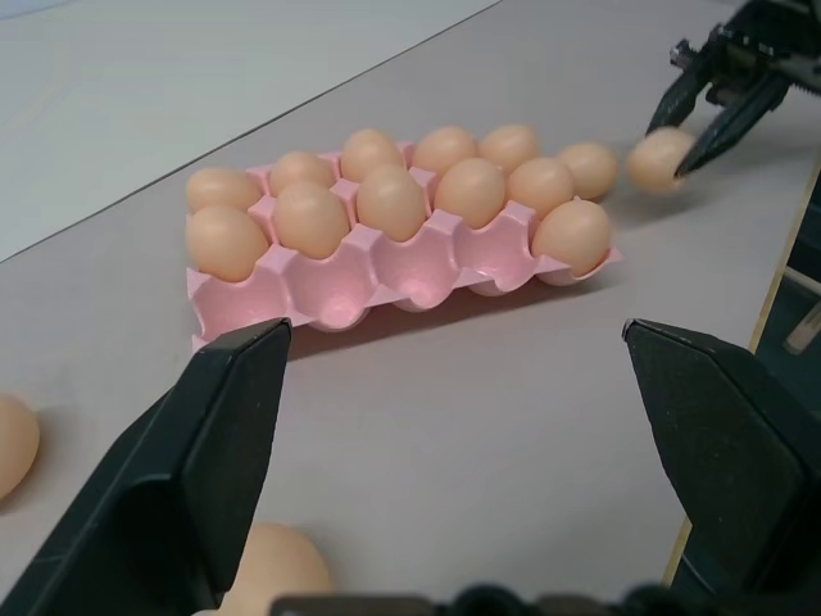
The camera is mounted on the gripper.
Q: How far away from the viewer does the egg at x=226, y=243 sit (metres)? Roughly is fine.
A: 0.25 metres
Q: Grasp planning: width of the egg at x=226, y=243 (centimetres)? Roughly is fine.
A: 4 centimetres
